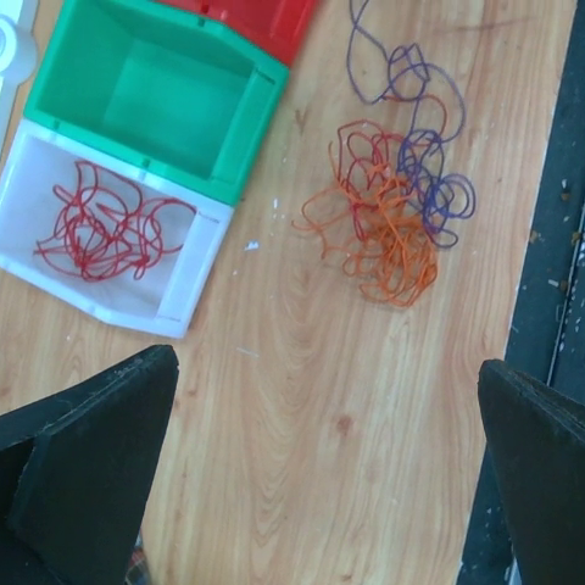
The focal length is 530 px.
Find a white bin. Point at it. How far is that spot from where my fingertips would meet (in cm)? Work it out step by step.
Where the fingertips would meet: at (325, 363), depth ≈ 14.9 cm
White bin: at (112, 311), depth ≈ 40.9 cm
Ahead = object depth - fingertip depth = 40.9 - 14.9 = 26.0 cm
Right of the fingertips ≈ -16.6 cm
Down from the fingertips ≈ -0.8 cm
Distance = √(ahead² + right² + down²) = √(26.0² + (-16.6)² + (-0.8)²) = 30.9 cm
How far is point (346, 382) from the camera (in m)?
0.444
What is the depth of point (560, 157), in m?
0.410
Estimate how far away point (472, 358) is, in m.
0.421
